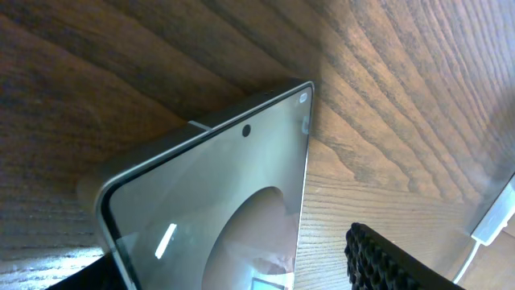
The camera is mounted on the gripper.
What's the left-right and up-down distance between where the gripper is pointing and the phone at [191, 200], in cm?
left 1.8, then up 2.7
